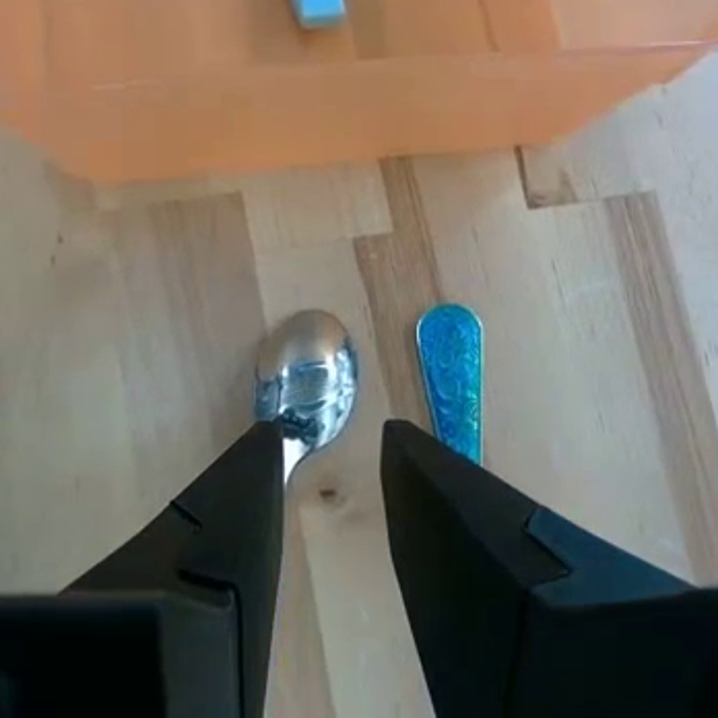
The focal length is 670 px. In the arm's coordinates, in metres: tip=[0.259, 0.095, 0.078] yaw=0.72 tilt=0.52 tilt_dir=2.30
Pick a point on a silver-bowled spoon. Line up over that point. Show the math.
Silver-bowled spoon: at (308, 372)
Where the gripper would land: (323, 453)
Offset right in the image ≈ -0.004 m
Offset up in the image ≈ 0.023 m
Image right, in the arm's axes = (cos(yaw), sin(yaw)) = (cos(0.72), sin(0.72)) = (0.752, 0.659)
Image up, in the arm's axes = (-sin(yaw), cos(yaw)) = (-0.659, 0.752)
Move = offset right * image right + offset up * image up = -0.004 * (0.752, 0.659) + 0.023 * (-0.659, 0.752) = (-0.018, 0.015) m
Goal = tip + move = (0.259, 0.095) + (-0.018, 0.015) = (0.241, 0.110) m
Length of the move = sqrt((-0.018)^2 + 0.015^2) = 0.023 m
Already lined up (within 0.02 m)? 0.023 >= 0.02, so no
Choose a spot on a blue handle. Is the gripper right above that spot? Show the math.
Blue handle: at (450, 378)
Where the gripper would land: (323, 453)
Offset right in the image ≈ 0.038 m
Offset up in the image ≈ 0.022 m
Image right, in the arm's axes = (cos(yaw), sin(yaw)) = (cos(0.72), sin(0.72)) = (0.752, 0.659)
Image up, in the arm's axes = (-sin(yaw), cos(yaw)) = (-0.659, 0.752)
Move = offset right * image right + offset up * image up = 0.038 * (0.752, 0.659) + 0.022 * (-0.659, 0.752) = (0.014, 0.042) m
Goal = tip + move = (0.259, 0.095) + (0.014, 0.042) = (0.273, 0.137) m
Length of the move = sqrt(0.014^2 + 0.042^2) = 0.044 m
Lined up (within 0.02 m)? 0.044 >= 0.02, so no
